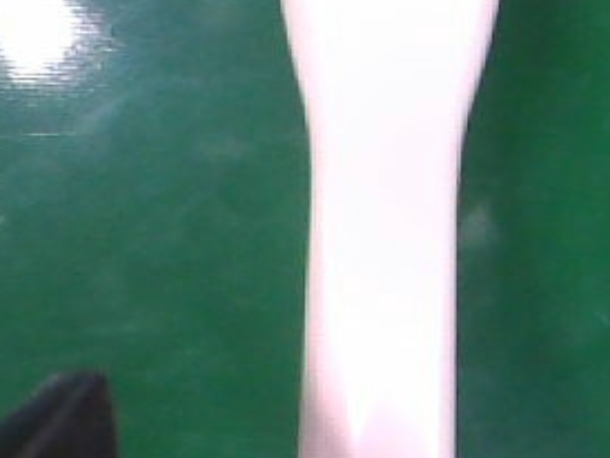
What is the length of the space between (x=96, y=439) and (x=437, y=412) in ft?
0.235

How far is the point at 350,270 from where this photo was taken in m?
0.176

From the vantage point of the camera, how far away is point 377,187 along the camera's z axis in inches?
6.84

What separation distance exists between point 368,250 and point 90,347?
91mm

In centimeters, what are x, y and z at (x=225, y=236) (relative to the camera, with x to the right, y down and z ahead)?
(-1.6, 0.2, 23.8)

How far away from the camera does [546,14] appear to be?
227mm

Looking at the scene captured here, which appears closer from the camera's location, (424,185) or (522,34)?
(424,185)

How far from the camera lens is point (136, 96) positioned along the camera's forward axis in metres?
0.233

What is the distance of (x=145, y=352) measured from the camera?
0.243 metres

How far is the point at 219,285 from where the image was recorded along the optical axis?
24.0 centimetres

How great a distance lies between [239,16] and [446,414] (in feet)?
0.321

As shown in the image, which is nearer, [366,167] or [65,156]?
[366,167]

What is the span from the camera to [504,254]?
0.781ft

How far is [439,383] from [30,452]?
8.6 centimetres

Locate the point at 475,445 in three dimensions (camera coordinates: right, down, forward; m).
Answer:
(0.038, 0.048, 0.246)

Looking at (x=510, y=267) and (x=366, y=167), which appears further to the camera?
(x=510, y=267)

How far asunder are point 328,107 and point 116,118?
0.073 meters

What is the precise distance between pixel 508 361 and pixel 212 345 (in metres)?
0.065

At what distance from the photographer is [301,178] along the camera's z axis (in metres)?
0.235

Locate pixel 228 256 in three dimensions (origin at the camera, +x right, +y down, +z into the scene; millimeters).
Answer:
(-16, 6, 239)

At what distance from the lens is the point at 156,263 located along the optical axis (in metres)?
0.239
